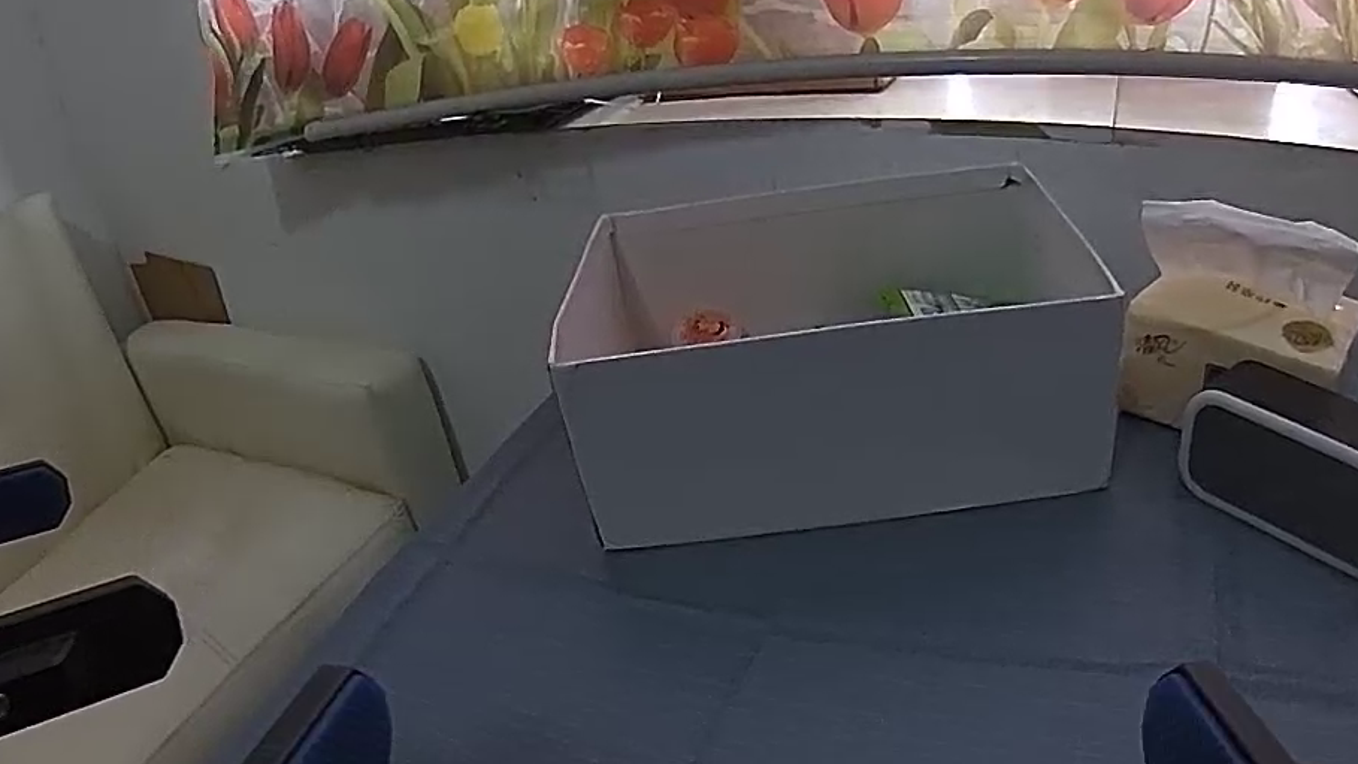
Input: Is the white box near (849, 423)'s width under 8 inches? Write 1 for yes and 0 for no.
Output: 0
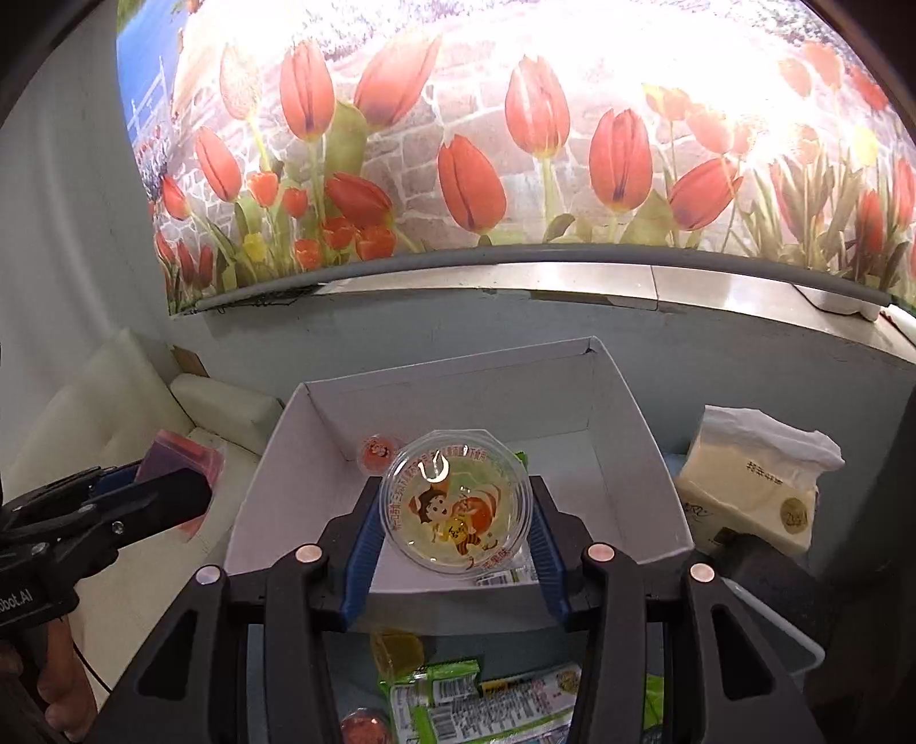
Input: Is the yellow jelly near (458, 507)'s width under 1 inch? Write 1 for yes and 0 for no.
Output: 0
